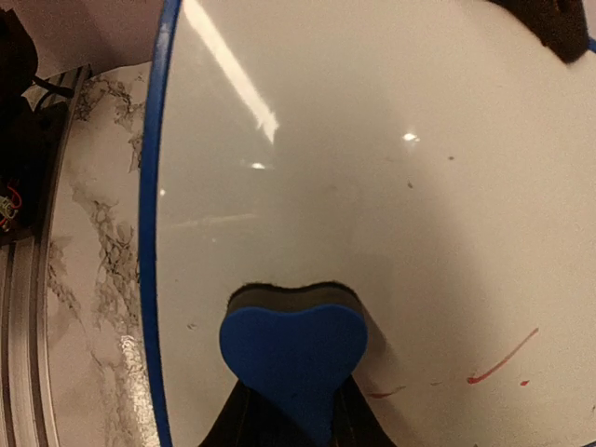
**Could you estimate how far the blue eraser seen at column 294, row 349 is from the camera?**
Roughly 7.3 centimetres from the viewpoint.

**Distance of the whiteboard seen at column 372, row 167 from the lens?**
The depth is 8.8 centimetres.

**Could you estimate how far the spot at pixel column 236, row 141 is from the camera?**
The depth is 8.6 centimetres.

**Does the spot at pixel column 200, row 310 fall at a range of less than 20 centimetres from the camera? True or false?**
true

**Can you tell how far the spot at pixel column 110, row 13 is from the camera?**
About 33.1 centimetres.

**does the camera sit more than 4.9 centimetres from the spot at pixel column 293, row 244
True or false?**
true

